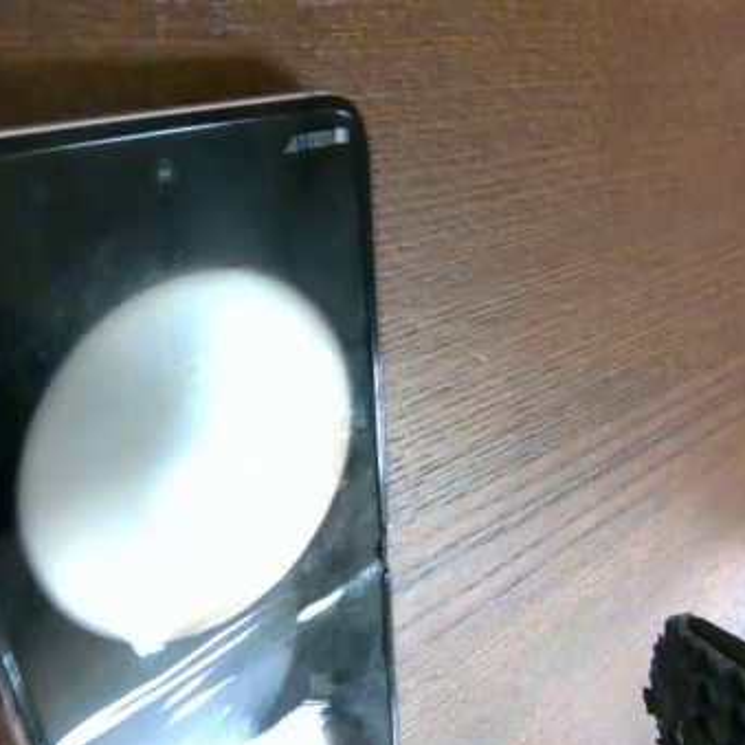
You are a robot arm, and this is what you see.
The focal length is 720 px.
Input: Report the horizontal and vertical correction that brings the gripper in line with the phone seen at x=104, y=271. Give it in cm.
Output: The offset is 2.7 cm left and 4.8 cm up.
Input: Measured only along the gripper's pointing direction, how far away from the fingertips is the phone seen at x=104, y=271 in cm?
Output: About 1.3 cm.
